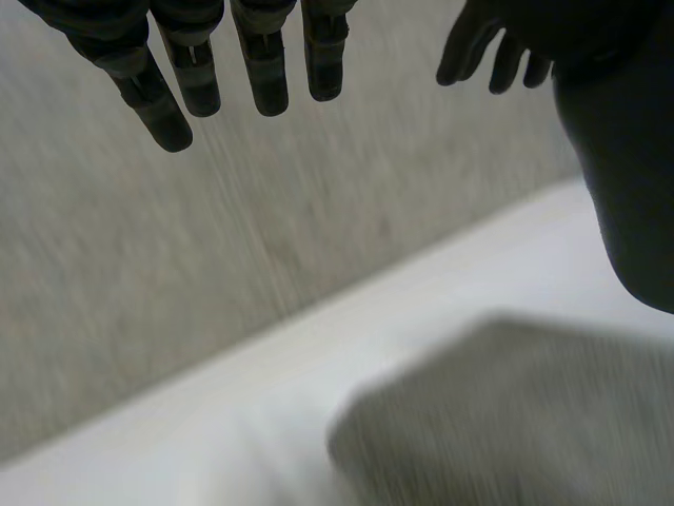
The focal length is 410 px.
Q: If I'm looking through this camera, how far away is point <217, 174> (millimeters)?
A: Approximately 579 millimeters
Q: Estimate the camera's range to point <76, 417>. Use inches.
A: Approximately 21 inches
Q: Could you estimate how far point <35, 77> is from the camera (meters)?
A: Approximately 0.48 meters
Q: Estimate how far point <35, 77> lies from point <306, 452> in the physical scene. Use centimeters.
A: Approximately 52 centimeters
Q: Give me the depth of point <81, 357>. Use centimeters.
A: Approximately 52 centimeters
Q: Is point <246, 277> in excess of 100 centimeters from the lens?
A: Nope
